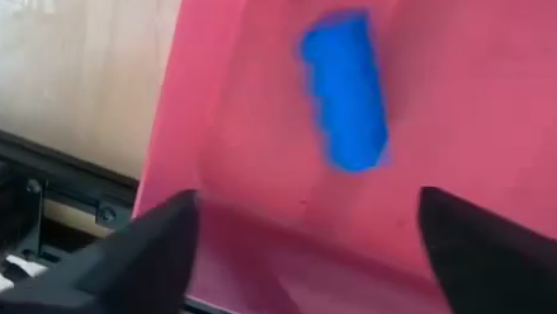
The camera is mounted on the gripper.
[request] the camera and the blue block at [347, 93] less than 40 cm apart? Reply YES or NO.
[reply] YES
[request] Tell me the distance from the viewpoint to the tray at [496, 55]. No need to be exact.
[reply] About 19 cm
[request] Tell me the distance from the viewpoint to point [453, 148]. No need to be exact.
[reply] About 21 cm
